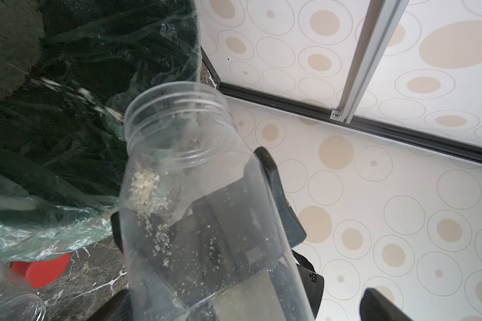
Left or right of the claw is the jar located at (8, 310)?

Left!

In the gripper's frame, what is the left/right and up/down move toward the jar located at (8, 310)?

Shift 25.9 centimetres to the left and 14.9 centimetres down.

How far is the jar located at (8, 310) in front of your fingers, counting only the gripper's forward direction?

Something like 9.4 centimetres.

